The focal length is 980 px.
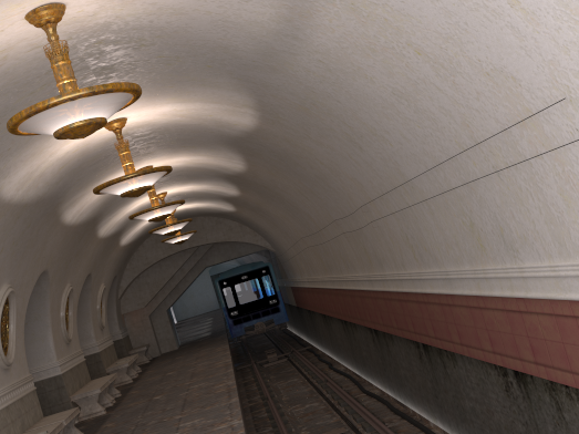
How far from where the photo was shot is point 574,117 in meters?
5.55

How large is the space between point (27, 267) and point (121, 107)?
858 centimetres

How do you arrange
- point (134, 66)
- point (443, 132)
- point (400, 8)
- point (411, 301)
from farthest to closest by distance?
point (411, 301) > point (134, 66) > point (443, 132) > point (400, 8)

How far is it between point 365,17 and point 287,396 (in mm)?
16247

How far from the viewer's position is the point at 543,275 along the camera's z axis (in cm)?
715

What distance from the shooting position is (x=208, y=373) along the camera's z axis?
20.4 meters

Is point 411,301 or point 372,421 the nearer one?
point 411,301

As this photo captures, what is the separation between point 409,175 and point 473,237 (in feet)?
3.88

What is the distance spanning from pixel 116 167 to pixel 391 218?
5485mm

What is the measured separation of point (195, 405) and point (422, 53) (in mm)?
9903

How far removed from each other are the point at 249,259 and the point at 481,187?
4320 centimetres

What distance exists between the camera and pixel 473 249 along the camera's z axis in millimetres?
8813

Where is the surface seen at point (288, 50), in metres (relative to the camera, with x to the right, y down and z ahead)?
(-0.02, -1.38, 8.32)

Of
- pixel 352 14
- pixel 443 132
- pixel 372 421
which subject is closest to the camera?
pixel 352 14

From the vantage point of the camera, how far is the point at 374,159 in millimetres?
10323

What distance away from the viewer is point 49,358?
18157 millimetres

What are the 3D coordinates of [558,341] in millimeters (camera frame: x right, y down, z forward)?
(1948, 914, 7352)

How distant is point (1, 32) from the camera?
7090 mm

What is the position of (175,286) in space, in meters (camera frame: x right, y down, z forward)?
(-3.79, 2.30, 32.48)

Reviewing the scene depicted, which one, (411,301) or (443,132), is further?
(411,301)

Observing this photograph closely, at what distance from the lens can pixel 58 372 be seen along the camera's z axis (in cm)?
1814

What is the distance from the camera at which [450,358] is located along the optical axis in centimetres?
1168

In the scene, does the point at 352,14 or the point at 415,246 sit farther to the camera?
the point at 415,246
